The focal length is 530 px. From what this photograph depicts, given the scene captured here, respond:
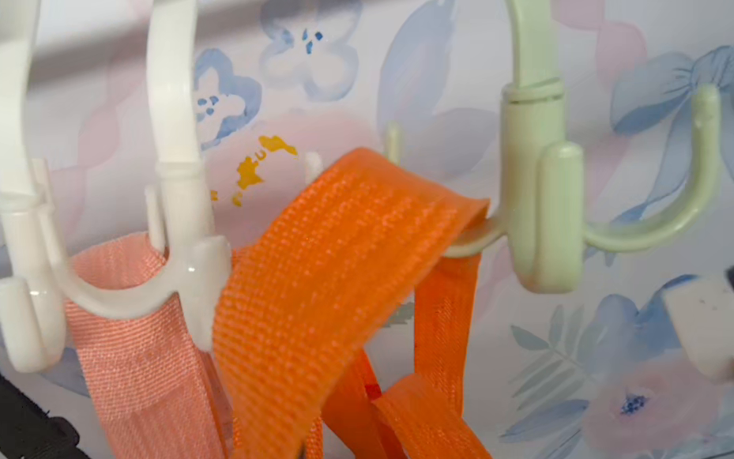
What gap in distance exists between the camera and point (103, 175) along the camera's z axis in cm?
32.1

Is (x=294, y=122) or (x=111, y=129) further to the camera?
(x=294, y=122)

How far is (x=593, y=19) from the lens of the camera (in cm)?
39.2

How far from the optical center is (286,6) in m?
0.320

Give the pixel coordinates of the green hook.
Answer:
(544, 201)

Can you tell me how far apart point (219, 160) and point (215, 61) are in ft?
0.204

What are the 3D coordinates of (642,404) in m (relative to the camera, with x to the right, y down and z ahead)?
(0.250, 0.157, 0.595)

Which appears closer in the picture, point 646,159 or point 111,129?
point 111,129

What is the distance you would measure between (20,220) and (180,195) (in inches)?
1.80

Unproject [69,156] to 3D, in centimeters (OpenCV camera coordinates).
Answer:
(-19.3, -4.4, 30.8)

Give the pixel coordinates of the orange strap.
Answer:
(337,248)

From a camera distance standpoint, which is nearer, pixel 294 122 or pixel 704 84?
pixel 294 122

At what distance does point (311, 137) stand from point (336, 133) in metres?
0.018

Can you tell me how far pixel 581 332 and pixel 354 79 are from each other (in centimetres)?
30.8

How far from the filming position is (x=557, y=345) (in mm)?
525

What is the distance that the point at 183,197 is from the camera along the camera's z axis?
0.141m

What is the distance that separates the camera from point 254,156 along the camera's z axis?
35.3 centimetres

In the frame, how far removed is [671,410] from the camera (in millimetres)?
613

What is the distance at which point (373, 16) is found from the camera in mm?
342
